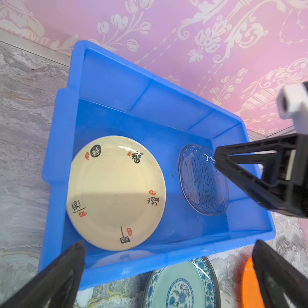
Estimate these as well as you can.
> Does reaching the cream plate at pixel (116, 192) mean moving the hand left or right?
Left, no doubt.
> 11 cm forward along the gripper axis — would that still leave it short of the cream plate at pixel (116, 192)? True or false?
True.
